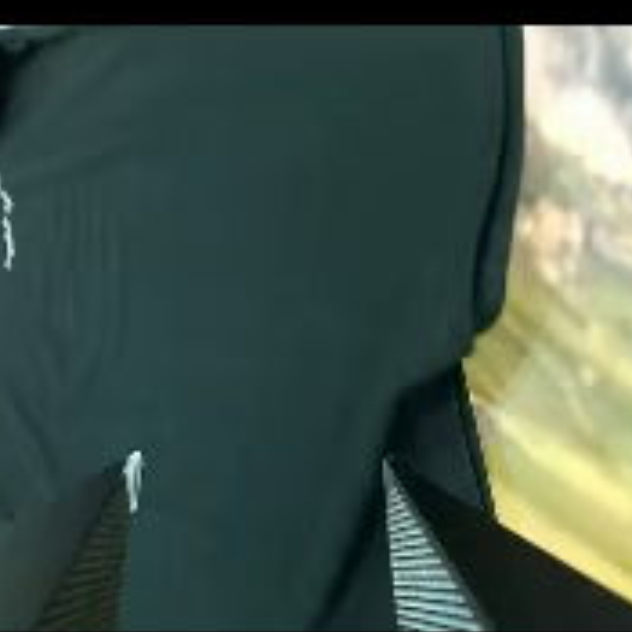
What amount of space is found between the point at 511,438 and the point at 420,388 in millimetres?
47

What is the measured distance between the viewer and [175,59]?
1.680ft

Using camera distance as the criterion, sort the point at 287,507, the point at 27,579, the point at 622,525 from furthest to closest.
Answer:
1. the point at 287,507
2. the point at 622,525
3. the point at 27,579

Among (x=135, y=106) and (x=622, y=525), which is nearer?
(x=622, y=525)

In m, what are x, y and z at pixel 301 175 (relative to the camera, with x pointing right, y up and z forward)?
(-0.008, 0.071, 0.424)

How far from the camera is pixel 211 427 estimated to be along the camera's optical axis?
1.547 feet

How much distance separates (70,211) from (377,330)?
1.086ft

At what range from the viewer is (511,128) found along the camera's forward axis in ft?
1.109

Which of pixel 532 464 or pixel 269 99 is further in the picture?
pixel 269 99

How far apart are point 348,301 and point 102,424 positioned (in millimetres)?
257

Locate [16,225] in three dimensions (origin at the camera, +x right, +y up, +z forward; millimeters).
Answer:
(-258, 78, 702)

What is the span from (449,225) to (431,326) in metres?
0.043

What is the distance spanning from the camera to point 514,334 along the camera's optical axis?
1.097 feet

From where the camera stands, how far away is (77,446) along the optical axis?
1.986ft

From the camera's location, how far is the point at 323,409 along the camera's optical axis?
40.6cm

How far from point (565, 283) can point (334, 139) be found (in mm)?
143

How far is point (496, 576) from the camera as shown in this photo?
137 mm

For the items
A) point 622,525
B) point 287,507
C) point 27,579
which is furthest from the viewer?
point 287,507

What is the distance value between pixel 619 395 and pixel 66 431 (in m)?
0.439

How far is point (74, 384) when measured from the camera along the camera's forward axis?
60.8 cm

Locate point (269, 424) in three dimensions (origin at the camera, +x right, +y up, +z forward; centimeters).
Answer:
(-2.5, -5.7, 43.5)

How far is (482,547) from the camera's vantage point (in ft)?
0.487

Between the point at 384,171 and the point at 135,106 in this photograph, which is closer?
the point at 384,171
